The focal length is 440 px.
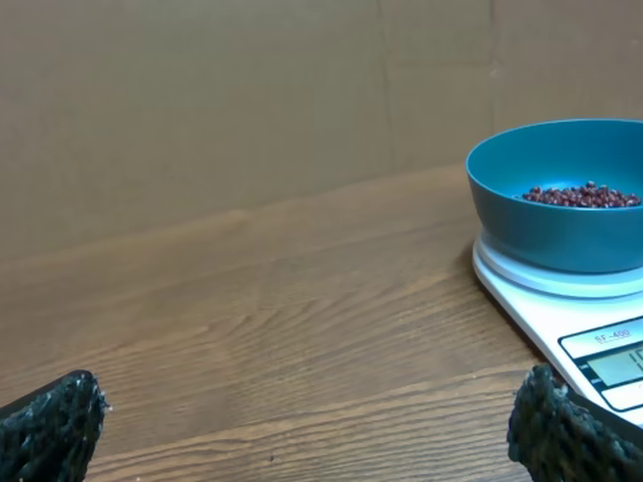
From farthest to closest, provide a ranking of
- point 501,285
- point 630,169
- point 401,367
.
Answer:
point 630,169
point 501,285
point 401,367

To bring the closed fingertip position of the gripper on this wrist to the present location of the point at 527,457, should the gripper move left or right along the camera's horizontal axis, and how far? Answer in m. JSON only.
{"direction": "right", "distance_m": 0.046}

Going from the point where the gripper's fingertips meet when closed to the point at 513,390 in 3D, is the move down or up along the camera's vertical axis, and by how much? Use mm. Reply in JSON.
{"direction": "down", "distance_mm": 63}

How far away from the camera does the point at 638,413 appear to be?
0.237 meters

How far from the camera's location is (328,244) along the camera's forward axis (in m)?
0.485

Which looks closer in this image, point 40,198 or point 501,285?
point 501,285

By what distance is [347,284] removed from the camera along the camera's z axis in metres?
0.415

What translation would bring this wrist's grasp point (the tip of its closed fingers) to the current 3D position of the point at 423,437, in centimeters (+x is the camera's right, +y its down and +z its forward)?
(6.5, 8.6, 16.9)

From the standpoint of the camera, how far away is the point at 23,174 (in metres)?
0.560

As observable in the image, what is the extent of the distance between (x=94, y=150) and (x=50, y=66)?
0.351ft

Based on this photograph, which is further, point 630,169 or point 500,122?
point 500,122

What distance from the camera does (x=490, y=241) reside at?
35.0cm

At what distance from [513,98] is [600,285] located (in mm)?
384

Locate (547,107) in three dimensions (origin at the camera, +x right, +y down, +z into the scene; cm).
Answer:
(31.6, -18.6, 60.9)

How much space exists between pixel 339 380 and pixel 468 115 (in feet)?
1.441

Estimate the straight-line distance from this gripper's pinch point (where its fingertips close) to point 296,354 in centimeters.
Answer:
25.8

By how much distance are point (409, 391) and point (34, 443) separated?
25.6 cm

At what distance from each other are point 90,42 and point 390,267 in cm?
43.3

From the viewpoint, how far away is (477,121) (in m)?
0.605

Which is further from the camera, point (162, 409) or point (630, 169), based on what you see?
point (630, 169)

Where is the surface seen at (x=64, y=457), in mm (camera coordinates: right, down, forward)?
(-49, 42, 82)

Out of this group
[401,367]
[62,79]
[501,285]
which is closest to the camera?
[401,367]

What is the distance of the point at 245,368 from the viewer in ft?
1.120

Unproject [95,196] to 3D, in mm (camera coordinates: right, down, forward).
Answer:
(-307, -61, 585)

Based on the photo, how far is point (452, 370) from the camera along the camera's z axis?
0.998ft

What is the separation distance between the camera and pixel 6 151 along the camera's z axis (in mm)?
545

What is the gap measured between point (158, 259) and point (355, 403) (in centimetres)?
33.8
